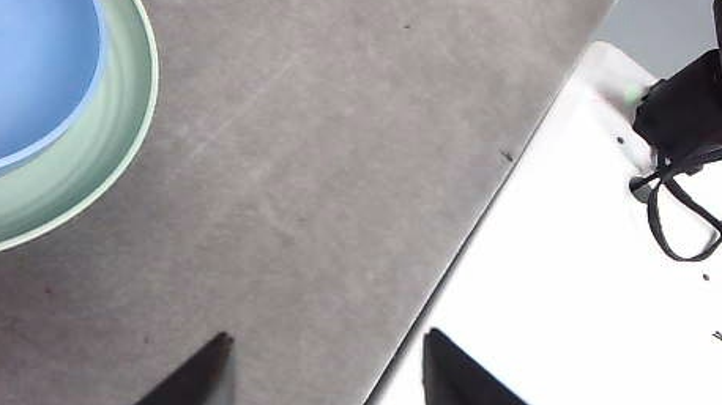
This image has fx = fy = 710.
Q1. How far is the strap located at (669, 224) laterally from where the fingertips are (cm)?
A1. right 22.5 centimetres

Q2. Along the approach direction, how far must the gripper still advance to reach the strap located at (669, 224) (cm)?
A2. 33.6 centimetres

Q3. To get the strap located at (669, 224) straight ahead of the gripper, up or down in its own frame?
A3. down

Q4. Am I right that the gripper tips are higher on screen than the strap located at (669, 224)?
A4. no

